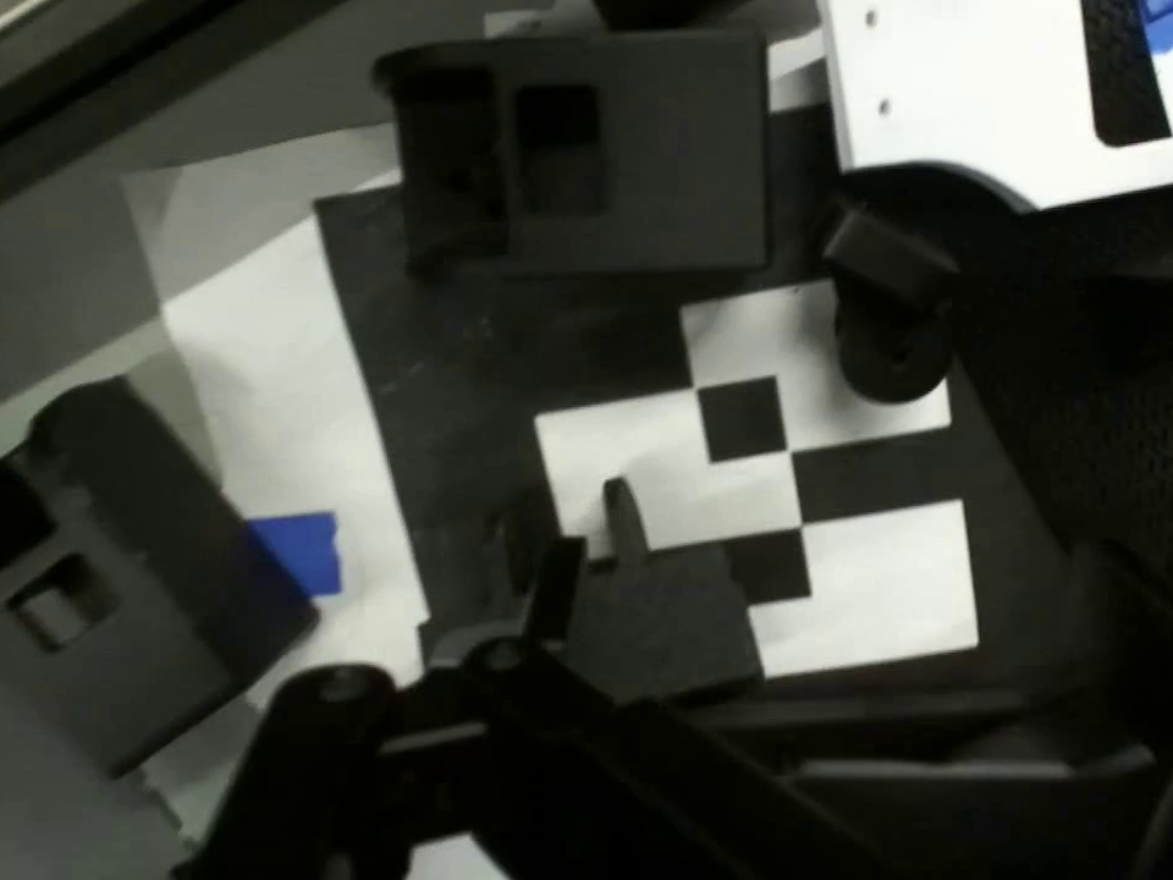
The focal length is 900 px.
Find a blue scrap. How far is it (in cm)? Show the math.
Location: (298, 550)
Edges: (291, 515), (298, 585)
Apparent span = sqrt((298 - 291)**2 + (585 - 515)**2) = 70 px
Actual span ~ 1.9 cm
Distance = focal length * actual span / apparent span = 900 * 1.9 / 70 = 24.4 cm
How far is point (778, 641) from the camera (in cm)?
24.4
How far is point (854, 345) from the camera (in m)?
0.20
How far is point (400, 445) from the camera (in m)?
0.23
